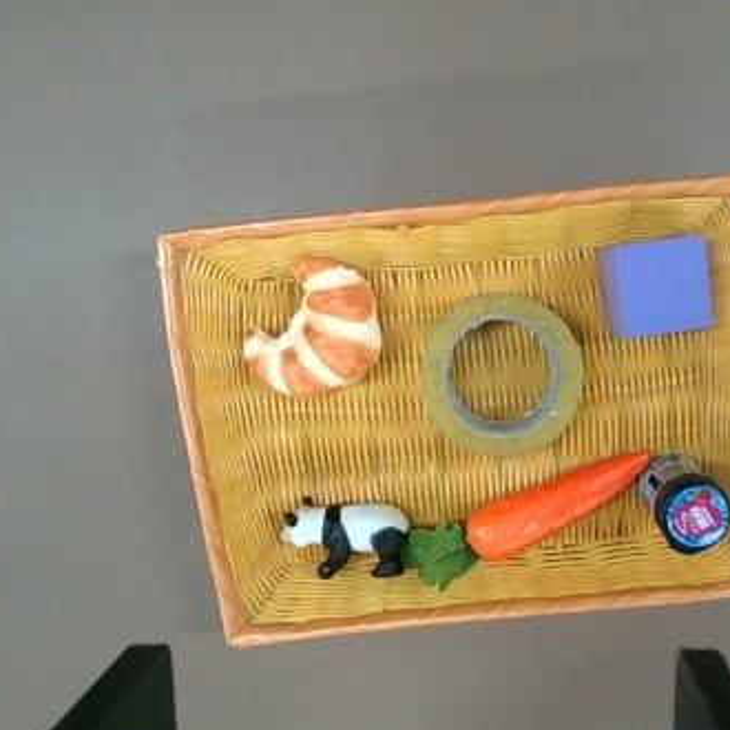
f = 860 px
[request] Imagine sliding the tape near <532, 432> to where the cube near <655, 284> is: how far left/right, up/down and forward/back does it go, by the camera's axes? (Unit: inches)
[reply] 3.1 inches right, 3.9 inches up, 1.0 inches back
[request] Which way across the photo must the cube near <655, 284> be dragged so that it reaches the croissant? Answer right or left.
[reply] Left
